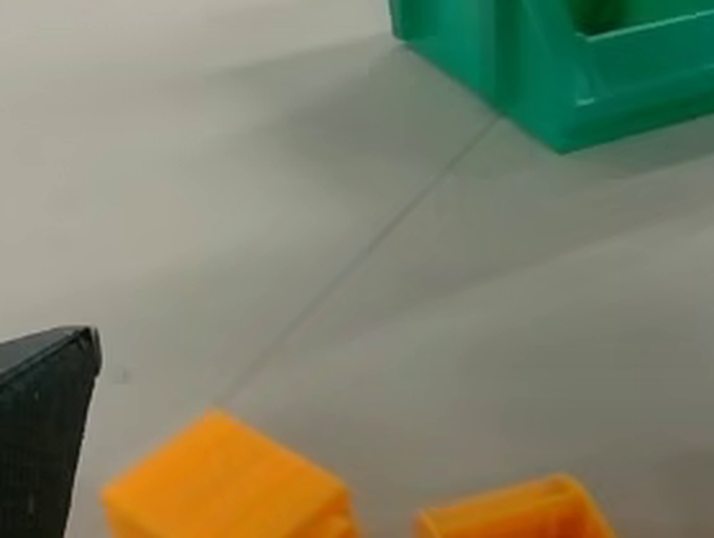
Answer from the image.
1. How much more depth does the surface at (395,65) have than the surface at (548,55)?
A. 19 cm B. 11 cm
B
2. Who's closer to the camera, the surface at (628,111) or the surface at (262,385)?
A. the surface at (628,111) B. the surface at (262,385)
B
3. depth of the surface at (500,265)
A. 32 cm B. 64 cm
A
